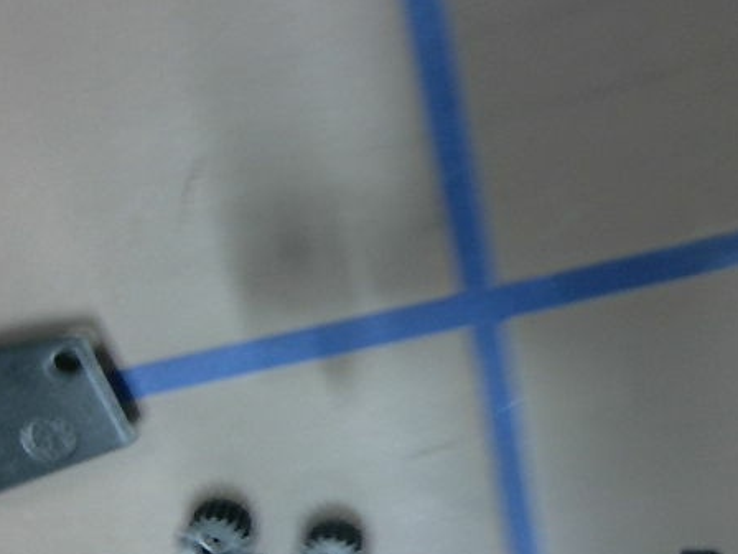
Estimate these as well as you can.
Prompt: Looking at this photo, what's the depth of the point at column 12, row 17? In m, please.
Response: 0.213 m

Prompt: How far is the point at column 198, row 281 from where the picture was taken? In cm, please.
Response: 23.1 cm

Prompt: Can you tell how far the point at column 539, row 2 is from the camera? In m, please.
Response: 0.205 m

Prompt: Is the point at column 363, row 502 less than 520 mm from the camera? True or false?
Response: true

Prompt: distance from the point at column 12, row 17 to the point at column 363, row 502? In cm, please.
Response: 17.5 cm

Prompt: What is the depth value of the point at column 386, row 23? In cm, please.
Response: 20.8 cm

